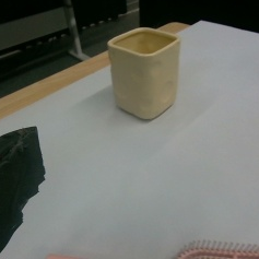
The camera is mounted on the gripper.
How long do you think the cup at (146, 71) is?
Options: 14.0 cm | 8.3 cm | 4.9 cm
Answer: 14.0 cm
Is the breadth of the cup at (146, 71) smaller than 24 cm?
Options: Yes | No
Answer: Yes
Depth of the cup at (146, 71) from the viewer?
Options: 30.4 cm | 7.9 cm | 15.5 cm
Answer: 30.4 cm
